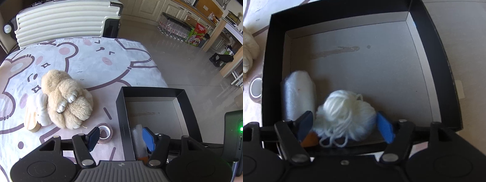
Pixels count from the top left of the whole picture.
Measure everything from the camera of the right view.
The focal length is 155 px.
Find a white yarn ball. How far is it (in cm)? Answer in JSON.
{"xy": [345, 112], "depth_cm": 12.8}
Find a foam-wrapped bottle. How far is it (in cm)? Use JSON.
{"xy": [298, 96], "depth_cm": 17.0}
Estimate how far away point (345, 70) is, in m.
0.213
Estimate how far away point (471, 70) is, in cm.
35.1
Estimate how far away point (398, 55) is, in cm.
21.1
